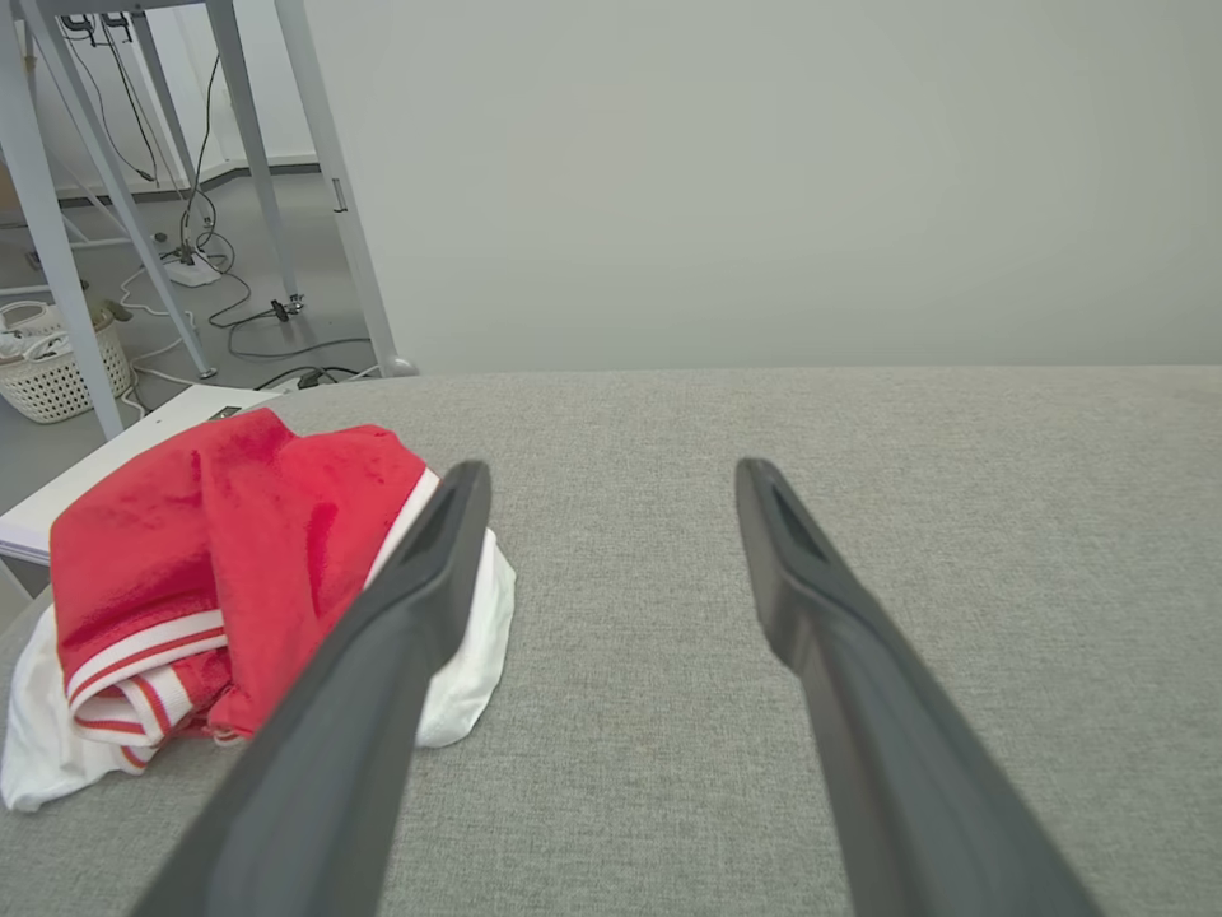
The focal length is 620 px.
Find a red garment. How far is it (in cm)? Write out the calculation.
Location: (217, 545)
Edge pixels: (79, 731), (295, 437)
Span in pixels = sqrt((295 - 79)^2 + (731 - 437)^2) = 365 px
Real span: about 14.0 cm
Depth = focal length * real span / span in pixels = 620 * 14.0 / 365 = 23.8 cm
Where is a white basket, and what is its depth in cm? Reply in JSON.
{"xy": [42, 383], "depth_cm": 114.9}
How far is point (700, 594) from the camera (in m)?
0.28
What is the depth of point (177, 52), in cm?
227.7
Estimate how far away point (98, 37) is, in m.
2.01
